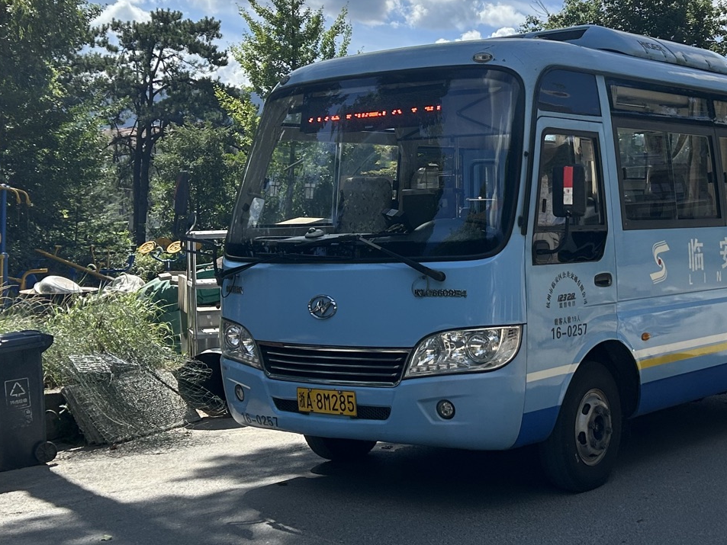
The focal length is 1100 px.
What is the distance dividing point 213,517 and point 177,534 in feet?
1.23

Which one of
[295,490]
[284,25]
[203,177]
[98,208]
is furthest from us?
[203,177]

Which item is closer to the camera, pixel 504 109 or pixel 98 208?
pixel 504 109

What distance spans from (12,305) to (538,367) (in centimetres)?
798

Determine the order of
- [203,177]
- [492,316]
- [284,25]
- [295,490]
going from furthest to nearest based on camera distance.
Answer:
[203,177] → [284,25] → [295,490] → [492,316]

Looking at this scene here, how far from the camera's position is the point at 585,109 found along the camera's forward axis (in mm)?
6855

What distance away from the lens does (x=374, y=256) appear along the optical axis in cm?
645

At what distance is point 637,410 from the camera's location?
23.8 feet

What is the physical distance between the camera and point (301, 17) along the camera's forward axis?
916 inches

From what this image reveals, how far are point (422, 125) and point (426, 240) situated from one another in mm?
783

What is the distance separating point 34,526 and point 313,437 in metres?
1.84

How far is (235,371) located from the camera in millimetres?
7287

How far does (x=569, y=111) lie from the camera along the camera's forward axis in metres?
6.70

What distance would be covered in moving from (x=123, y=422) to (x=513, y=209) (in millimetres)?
4551

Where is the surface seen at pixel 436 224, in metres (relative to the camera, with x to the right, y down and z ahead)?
(0.43, -0.28, 6.34)

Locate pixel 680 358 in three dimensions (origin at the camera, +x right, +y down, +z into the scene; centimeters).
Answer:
(226, 62, 767)

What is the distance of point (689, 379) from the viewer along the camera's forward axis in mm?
7822

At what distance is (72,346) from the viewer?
9.89 meters

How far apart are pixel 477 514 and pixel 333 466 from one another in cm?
165

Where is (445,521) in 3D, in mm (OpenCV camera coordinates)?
(472, 1416, 6323)

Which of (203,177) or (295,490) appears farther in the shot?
(203,177)

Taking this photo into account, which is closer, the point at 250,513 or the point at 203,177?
the point at 250,513

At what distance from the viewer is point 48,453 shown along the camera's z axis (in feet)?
28.5
